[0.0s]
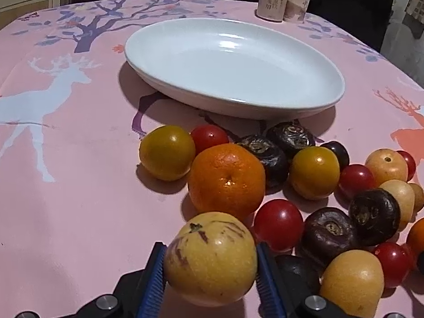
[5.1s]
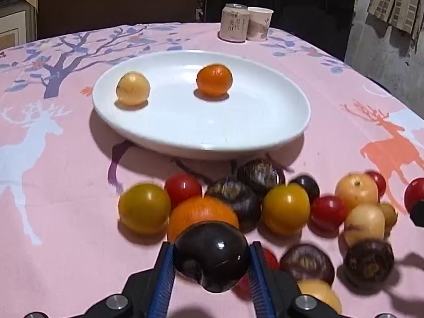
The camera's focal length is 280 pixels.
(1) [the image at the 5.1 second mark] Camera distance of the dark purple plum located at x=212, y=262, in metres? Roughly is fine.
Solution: The depth is 0.11 m.
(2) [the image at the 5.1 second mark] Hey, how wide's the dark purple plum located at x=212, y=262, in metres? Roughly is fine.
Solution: I'd put it at 0.03 m.
